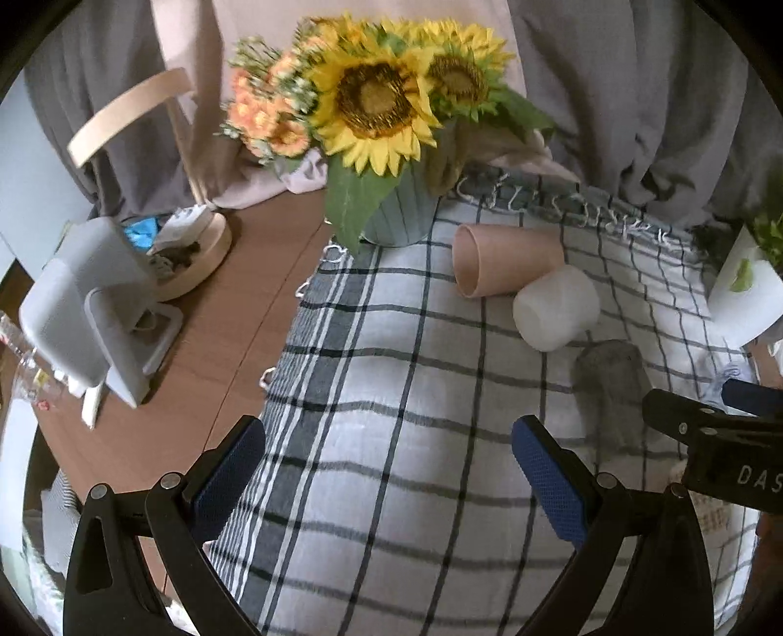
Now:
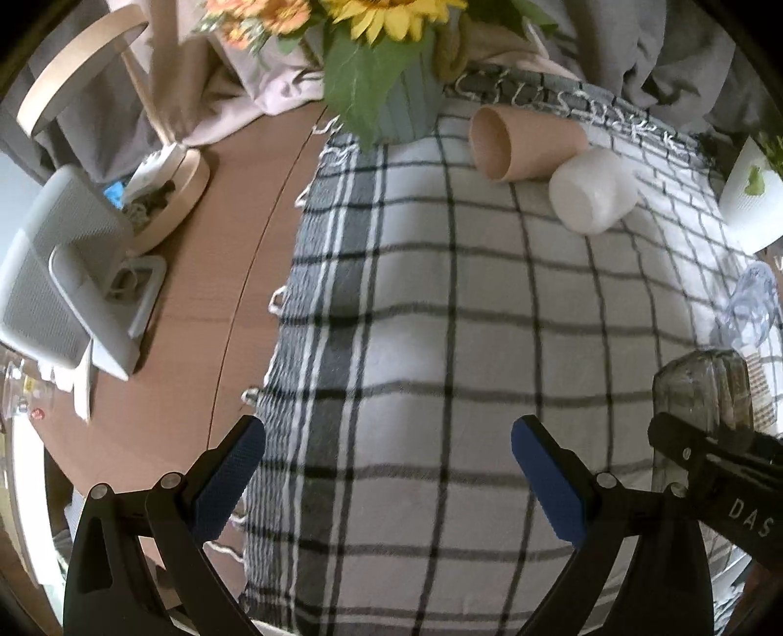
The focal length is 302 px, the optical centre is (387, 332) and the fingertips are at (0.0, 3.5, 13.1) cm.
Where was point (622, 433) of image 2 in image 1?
[540, 533]
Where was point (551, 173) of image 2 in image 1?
[518, 292]
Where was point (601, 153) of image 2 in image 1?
[567, 274]
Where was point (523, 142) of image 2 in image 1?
[492, 263]
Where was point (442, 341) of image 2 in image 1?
[388, 437]
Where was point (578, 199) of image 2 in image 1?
[533, 321]
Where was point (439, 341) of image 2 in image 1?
[385, 436]
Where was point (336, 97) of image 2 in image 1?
[331, 212]
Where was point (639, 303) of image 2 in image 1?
[583, 416]
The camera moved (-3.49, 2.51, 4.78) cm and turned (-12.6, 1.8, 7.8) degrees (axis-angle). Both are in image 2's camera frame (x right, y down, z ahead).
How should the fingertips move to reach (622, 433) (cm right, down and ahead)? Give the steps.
Same point in image 1: (540, 533)
Lens distortion: too large to triangulate
Depth by eye ≈ 15.6 cm
Right of the camera ≈ 16.6 cm
Down from the camera ≈ 7.2 cm
Offset = (right, down, depth) - fingertips = (16.6, 7.2, 15.6) - (0.0, 3.5, 13.1) = (16.6, 3.7, 2.5) cm
Between the fingers? no
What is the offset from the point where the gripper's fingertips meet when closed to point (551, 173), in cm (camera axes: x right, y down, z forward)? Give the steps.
Same point in image 1: (518, 292)
Lens distortion: too large to triangulate
Depth by eye ≈ 21.5 cm
Right of the camera ≈ 14.8 cm
Down from the camera ≈ -14.3 cm
Offset = (right, down, depth) - fingertips = (14.8, -14.3, 21.5) - (0.0, 3.5, 13.1) = (14.8, -17.8, 8.4) cm
Between the fingers? no
